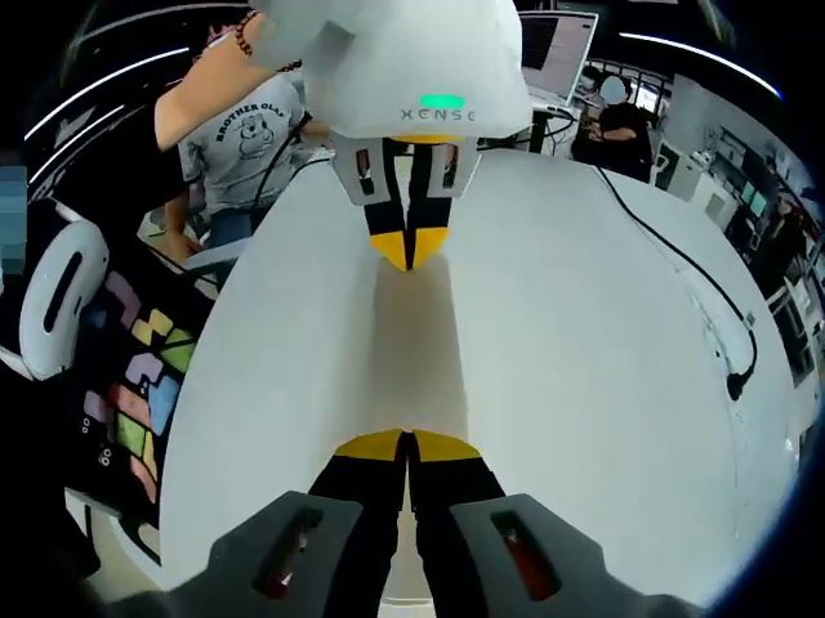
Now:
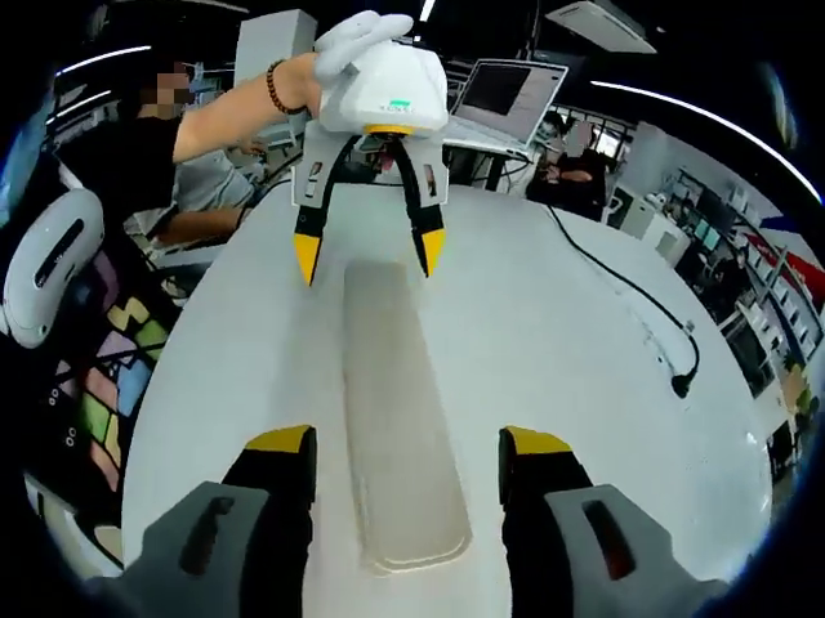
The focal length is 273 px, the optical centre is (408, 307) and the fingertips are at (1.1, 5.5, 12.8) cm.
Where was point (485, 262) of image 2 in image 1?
[533, 239]
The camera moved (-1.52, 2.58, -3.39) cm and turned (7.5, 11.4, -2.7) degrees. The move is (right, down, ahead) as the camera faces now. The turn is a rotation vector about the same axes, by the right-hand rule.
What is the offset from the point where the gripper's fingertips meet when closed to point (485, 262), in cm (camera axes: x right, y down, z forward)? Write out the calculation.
Same point in image 1: (533, 239)
Lens distortion: too large to triangulate
Depth by eye ~ 33.9 cm
Right of the camera ~ 9.9 cm
Down from the camera ~ -5.9 cm
Offset = (right, down, depth) - fingertips = (9.9, -5.9, 33.9) - (1.1, 5.5, 12.8) = (8.8, -11.4, 21.1) cm
Between the fingers? no
